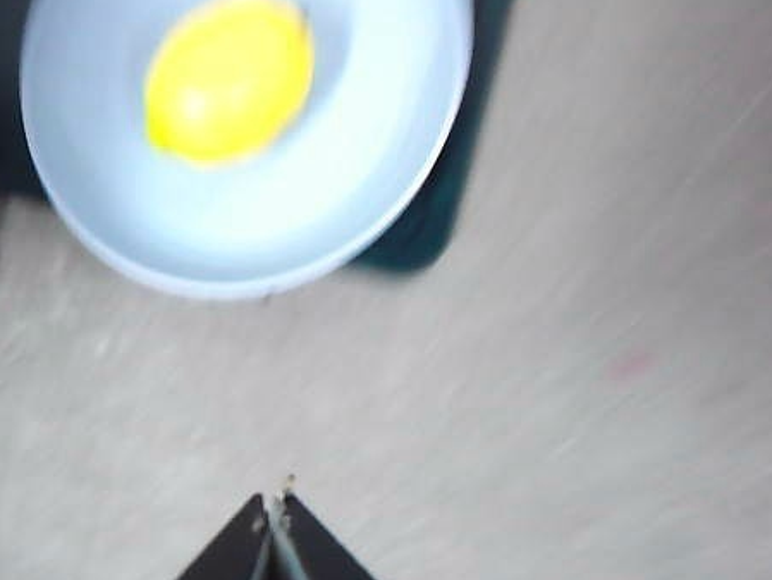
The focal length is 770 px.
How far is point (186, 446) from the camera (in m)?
0.367
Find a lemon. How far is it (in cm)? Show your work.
Pixel: (231, 69)
Opposite edges: (147, 75), (312, 75)
Size in pixels = 312 - 147 = 165 px
Actual size: about 6.7 cm
Distance = focal length * actual size / size in pixels = 770 * 6.7 / 165 = 31.3 cm
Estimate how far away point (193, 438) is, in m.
0.366
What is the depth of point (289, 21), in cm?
30.5
